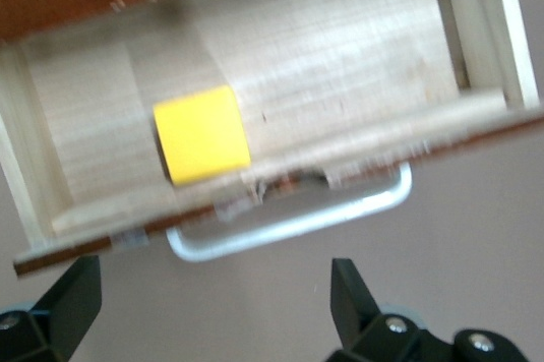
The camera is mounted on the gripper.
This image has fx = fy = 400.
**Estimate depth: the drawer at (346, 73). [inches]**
11.1 inches

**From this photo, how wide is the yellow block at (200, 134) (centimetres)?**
5.5 centimetres

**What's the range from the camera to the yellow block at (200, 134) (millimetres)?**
249 millimetres

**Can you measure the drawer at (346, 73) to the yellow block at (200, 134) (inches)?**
4.5 inches

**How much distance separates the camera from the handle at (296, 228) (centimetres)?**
27.0 centimetres

